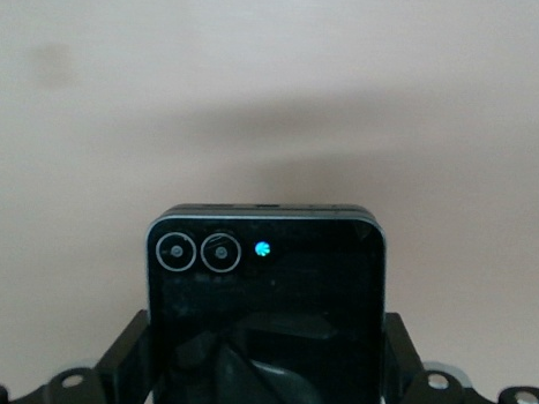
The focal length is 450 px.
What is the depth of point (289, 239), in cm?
14.1
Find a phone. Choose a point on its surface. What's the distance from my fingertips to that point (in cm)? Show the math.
Where the fingertips would meet: pixel (268, 328), depth ≈ 16.4 cm
Phone: pixel (268, 292), depth ≈ 14.2 cm
Forward = object depth − fingertip depth = 14.2 − 16.4 = -2.2 cm
Right of the fingertips ≈ 0.1 cm
Down from the fingertips ≈ -2.0 cm
Straight-line distance = √(forward² + right² + down²) = √((-2.2)² + 0.1² + (-2.0)²) = 3.0 cm
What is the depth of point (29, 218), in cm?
34.0
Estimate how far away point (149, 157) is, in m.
0.335
